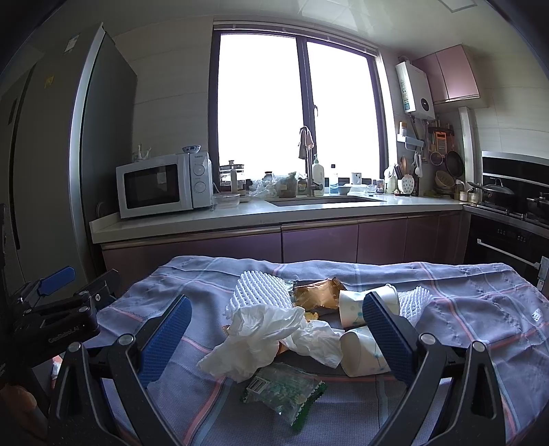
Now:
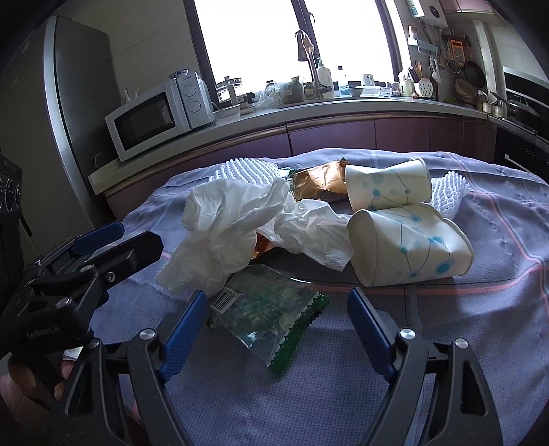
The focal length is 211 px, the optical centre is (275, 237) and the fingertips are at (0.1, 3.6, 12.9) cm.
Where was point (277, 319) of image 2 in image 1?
[297, 397]
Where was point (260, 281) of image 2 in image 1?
[282, 374]
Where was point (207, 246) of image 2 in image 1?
[246, 348]
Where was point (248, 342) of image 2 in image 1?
[279, 411]
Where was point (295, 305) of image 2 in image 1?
[307, 389]
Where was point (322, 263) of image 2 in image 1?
[323, 363]
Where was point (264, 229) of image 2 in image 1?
[285, 340]
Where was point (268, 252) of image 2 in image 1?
[283, 353]
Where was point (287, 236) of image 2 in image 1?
[301, 345]
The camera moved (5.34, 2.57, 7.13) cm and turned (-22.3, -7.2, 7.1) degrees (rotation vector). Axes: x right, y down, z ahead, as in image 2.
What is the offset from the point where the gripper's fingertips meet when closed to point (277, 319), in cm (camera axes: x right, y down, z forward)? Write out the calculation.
In image 1: (297, 397)
Lens distortion: too large to triangulate
Estimated depth: about 11.9 cm
Right of the camera: about 0.1 cm
Down from the camera: about 4.9 cm
Offset = (right, down, depth) - fingertips = (0.1, 4.9, 11.9) - (0.1, 3.6, 12.9) = (0.0, 1.3, -1.0) cm
Would the fingertips close on that exact spot? yes
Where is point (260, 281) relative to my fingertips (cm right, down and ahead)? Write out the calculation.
In image 1: (282, 374)
Lens distortion: too large to triangulate
Estimated depth: about 13.8 cm
Right of the camera = (x - centre x) * depth / focal length = (260 - 275) * 13.8 / 211 = -1.0 cm
Down from the camera = (y - centre y) * depth / focal length = (281 - 237) * 13.8 / 211 = 2.9 cm
Offset = (right, down, depth) - fingertips = (-1.0, 2.9, 13.8) - (0.1, 3.6, 12.9) = (-1.1, -0.7, 0.9) cm
Would the fingertips close on that exact spot? maybe
